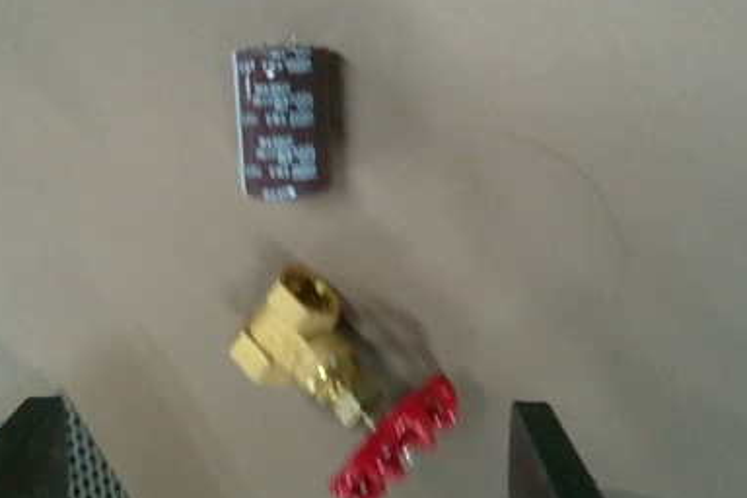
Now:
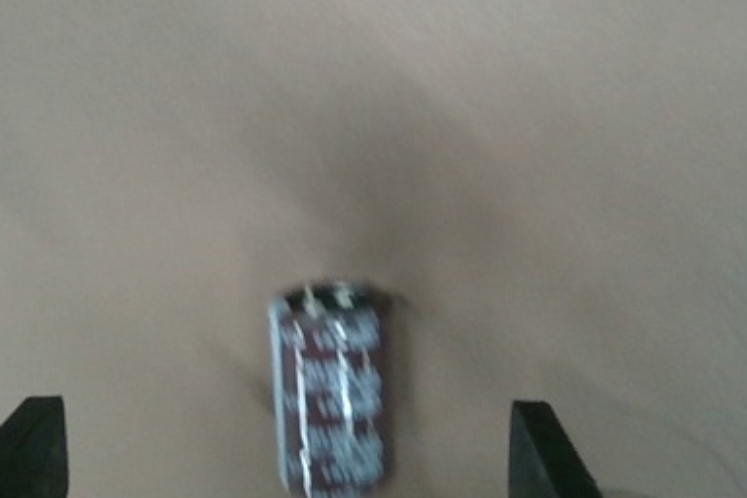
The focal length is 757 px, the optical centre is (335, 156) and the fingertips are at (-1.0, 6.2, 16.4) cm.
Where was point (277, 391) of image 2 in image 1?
[237, 117]
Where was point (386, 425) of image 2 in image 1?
[317, 136]
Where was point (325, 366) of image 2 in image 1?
[271, 87]
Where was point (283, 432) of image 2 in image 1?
[240, 146]
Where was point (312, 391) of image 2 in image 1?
[260, 107]
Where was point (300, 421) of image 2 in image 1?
[253, 135]
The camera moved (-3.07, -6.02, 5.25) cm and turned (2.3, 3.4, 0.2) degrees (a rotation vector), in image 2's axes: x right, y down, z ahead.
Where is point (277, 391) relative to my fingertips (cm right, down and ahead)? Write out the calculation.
In image 1: (237, 117)
Lens distortion: small
Corrected for the turn = (237, 117) rotated by (-2.3, -3.4, -0.2) degrees = (191, 148)
Disparity in y = 148 - 391 = -243 px
Pixels from centre = 148 - 156 = -8 px
Depth = (focal length · move down - pixels from centre · move ahead) / disparity = (757 · (-6.02) - (-8) · 5.25) / (-243) = (-4557.14 - (-42)) / (-243) = -4515.14 / (-243) = 18.6 cm
Right of the camera = (x - centre x) · depth / focal length = (277 - 335) · 18.6 / 757 = -1.4 cm
Down from the camera = (y - centre y) · depth / focal length = (391 - 156) · 18.6 / 757 = 5.8 cm
From the fingertips = (right, down, depth) - fingertips = (-1.4, 5.8, 18.6) - (-1.0, 6.2, 16.4) = (-0.4, -0.4, 2.2) cm
Is that point where the fingertips would close? no
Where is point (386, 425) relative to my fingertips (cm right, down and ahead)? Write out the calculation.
In image 1: (317, 136)
Lens distortion: small
Corrected for the turn = (317, 136) rotated by (-2.3, -3.4, -0.2) degrees = (272, 167)
Disparity in y = 167 - 425 = -258 px
Pixels from centre = 167 - 156 = 11 px
Depth = (focal length · move down - pixels from centre · move ahead) / disparity = (757 · (-6.02) - 11 · 5.25) / (-258) = (-4557.14 - 57.75) / (-258) = -4614.89 / (-258) = 17.9 cm
Right of the camera = (x - centre x) · depth / focal length = (386 - 335) · 17.9 / 757 = 1.2 cm
Down from the camera = (y - centre y) · depth / focal length = (425 - 156) · 17.9 / 757 = 6.4 cm
From the fingertips = (right, down, depth) - fingertips = (1.2, 6.4, 17.9) - (-1.0, 6.2, 16.4) = (2.2, 0.2, 1.5) cm
Is that point where the fingertips would close? maybe
